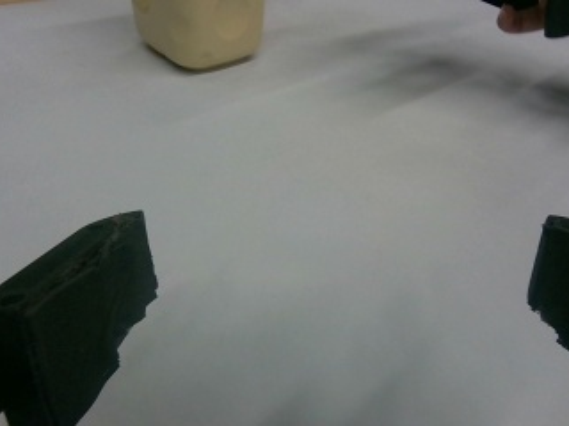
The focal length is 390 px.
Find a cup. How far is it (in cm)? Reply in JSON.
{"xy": [198, 31], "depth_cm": 27.2}
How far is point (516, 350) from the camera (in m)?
0.171
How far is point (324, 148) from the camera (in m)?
0.255
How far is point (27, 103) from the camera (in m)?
0.243
